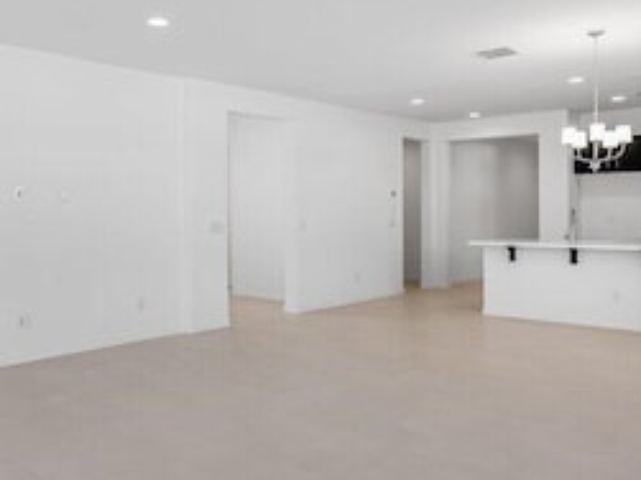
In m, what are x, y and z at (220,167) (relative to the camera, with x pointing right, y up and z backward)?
(-1.18, 0.86, -7.57)

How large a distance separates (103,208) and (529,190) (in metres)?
8.60

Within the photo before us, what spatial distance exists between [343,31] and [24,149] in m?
3.01

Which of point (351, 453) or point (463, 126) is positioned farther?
point (463, 126)

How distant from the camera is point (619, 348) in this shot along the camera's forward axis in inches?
264

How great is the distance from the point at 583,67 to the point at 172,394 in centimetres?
523

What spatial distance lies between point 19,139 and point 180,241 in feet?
6.93

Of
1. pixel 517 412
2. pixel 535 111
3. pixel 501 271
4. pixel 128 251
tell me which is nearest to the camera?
pixel 517 412

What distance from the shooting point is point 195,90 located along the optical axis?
23.7ft

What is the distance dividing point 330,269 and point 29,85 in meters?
4.88

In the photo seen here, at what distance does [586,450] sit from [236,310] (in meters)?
5.75

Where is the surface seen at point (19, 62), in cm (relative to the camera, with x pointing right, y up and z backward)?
(-271, 159, -564)

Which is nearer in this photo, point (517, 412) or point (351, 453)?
point (351, 453)

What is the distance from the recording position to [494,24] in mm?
5252

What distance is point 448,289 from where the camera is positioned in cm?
1127

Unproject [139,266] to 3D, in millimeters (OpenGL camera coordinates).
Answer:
(-1915, -263, -6820)

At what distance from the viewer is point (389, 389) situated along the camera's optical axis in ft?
16.8

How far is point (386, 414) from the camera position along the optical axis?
14.7ft

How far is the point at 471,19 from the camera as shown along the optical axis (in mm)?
5093

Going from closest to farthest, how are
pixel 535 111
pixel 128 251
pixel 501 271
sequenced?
1. pixel 128 251
2. pixel 501 271
3. pixel 535 111

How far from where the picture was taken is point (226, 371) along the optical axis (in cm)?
561

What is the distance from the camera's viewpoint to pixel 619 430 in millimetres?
4258

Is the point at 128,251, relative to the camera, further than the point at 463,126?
No
